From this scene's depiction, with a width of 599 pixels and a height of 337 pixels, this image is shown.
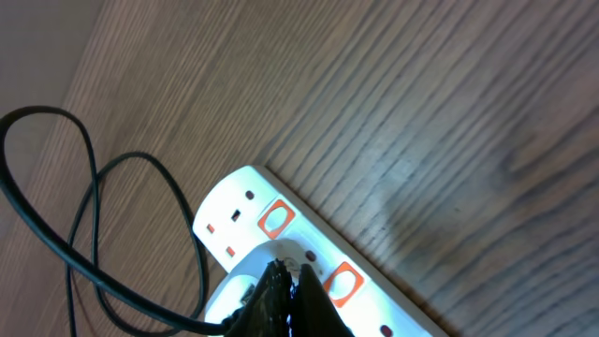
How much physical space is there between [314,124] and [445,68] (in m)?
0.08

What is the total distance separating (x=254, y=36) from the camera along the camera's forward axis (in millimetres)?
228

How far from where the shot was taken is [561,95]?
0.15 metres

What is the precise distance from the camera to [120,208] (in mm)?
297

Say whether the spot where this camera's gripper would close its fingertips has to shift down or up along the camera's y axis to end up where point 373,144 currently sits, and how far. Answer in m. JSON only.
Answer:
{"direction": "up", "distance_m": 0.049}

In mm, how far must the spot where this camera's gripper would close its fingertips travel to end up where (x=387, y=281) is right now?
103

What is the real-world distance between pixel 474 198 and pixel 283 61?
0.492 feet

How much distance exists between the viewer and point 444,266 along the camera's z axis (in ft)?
0.55

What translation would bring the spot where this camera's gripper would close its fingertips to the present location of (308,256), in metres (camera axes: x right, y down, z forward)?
(0.007, 0.017, 0.083)

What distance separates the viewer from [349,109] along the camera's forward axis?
194 mm

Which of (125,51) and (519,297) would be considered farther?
(125,51)

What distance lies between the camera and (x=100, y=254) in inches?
12.27

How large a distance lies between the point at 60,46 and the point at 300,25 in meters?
0.26

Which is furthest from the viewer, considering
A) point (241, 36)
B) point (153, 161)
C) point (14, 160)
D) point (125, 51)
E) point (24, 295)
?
point (24, 295)

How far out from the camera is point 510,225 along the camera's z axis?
154 millimetres

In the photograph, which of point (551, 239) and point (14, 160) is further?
point (14, 160)

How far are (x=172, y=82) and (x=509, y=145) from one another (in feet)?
0.83

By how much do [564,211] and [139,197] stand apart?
31.0 centimetres

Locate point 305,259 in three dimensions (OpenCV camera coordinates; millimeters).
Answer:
(5, 54, 177)

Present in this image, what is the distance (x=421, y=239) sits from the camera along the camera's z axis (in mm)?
173

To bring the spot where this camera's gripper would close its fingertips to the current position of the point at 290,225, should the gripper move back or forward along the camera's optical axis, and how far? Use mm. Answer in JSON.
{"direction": "forward", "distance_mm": 91}

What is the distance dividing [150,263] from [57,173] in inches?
7.20

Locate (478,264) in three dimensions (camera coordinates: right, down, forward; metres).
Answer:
(0.097, 0.052, 0.160)

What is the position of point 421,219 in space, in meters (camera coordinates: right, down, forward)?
(0.072, 0.030, 0.173)

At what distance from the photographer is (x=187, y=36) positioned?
0.849 feet

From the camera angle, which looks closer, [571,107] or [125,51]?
[571,107]

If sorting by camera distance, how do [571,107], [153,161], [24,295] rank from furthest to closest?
[24,295], [153,161], [571,107]
